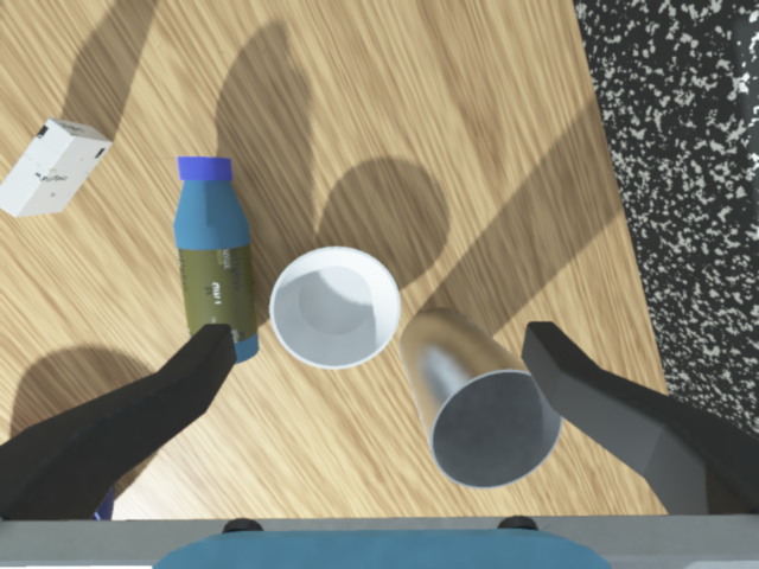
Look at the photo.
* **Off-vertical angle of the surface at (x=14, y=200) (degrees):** 89
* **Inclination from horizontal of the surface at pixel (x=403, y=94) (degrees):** 0
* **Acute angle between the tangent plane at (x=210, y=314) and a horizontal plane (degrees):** 2
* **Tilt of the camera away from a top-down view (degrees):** 18
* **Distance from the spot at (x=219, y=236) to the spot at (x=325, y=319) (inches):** 3.9
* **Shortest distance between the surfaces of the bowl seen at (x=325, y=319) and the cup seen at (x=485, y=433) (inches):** 0.6
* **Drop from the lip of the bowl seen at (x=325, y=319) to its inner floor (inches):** 0.8
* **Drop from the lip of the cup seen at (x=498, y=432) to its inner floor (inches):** 4.2
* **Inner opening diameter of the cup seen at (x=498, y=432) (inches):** 2.9
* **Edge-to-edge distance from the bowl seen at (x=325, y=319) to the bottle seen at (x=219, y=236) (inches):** 0.4
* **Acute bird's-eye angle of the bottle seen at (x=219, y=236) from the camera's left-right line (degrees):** 89
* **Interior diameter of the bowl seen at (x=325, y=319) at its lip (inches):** 3.4
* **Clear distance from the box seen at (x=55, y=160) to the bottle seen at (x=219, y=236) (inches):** 1.8
